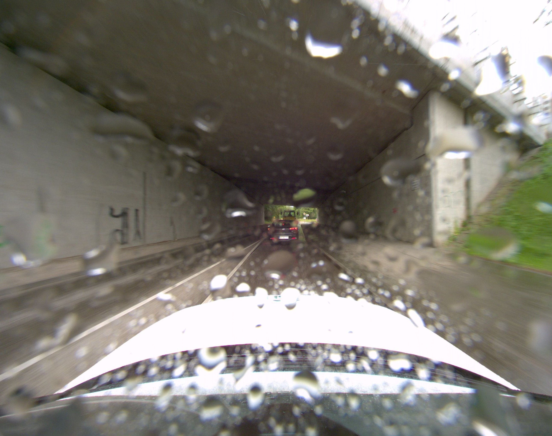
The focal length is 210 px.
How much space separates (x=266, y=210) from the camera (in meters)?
59.9

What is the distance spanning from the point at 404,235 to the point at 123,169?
1459cm

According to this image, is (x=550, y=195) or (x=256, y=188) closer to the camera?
(x=550, y=195)

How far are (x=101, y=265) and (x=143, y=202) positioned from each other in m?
5.64

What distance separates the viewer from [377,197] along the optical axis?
47.7 ft

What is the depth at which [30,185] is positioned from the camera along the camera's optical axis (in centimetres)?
657

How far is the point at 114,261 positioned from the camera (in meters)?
6.97

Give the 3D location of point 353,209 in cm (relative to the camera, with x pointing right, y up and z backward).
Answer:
(739, 74, -2061)

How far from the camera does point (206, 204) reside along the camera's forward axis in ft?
63.2

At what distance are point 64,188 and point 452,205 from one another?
50.8 feet

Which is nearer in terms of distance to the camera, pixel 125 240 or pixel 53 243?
pixel 53 243

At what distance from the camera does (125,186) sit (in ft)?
33.4

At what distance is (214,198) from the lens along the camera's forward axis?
21158mm

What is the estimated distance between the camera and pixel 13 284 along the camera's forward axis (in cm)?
458

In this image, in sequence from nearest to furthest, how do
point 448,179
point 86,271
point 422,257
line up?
point 86,271 < point 422,257 < point 448,179

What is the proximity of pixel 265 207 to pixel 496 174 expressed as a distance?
47308 millimetres

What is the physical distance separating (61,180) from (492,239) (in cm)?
1556

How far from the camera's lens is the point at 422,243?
30.4 feet

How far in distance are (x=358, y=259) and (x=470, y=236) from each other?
19.1 feet

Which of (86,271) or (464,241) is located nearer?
(86,271)

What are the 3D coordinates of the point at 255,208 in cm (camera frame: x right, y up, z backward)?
(-491, 164, -4082)

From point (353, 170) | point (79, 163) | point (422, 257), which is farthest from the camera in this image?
point (353, 170)

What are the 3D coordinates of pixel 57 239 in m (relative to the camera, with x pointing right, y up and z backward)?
(-7.81, -0.78, -7.26)
